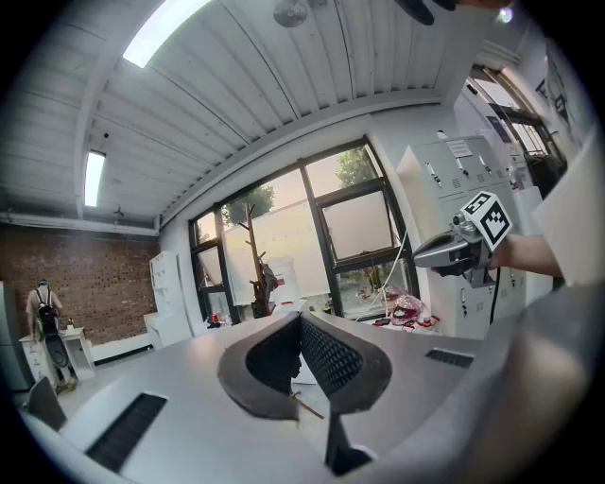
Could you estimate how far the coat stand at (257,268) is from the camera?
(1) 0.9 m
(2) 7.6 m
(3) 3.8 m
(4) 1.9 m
(1) 0.9 m
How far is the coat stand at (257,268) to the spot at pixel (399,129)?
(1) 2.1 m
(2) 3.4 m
(1) 2.1 m
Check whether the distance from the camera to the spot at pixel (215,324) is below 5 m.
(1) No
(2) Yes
(2) Yes
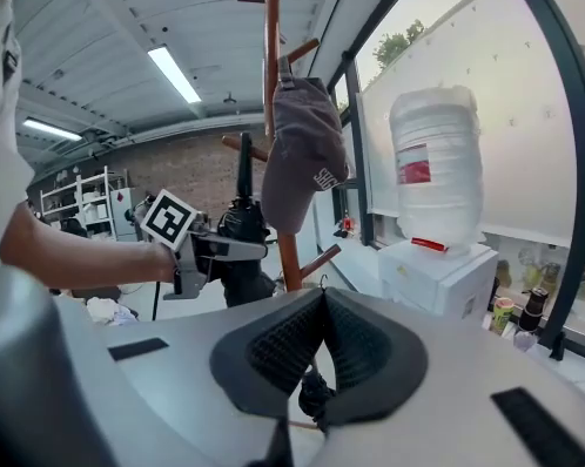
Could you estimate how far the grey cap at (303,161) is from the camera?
0.2 m.
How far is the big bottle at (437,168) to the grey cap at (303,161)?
0.3 m.
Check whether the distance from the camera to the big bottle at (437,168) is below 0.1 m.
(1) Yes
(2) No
(2) No
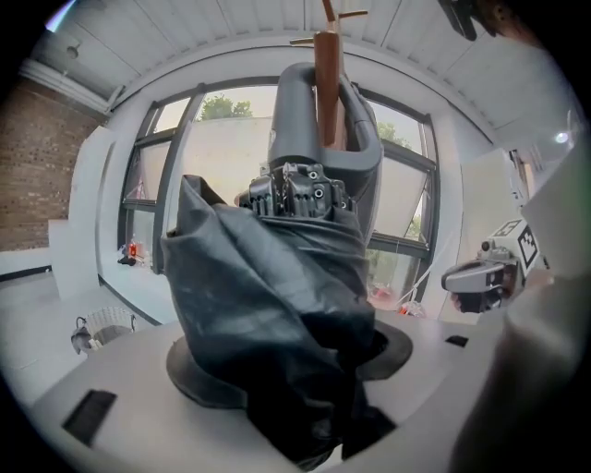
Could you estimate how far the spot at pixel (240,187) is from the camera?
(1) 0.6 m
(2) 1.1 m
(2) 1.1 m
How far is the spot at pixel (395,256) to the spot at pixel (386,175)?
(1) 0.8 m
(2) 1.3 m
(1) 0.8 m
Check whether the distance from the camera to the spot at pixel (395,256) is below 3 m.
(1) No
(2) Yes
(2) Yes
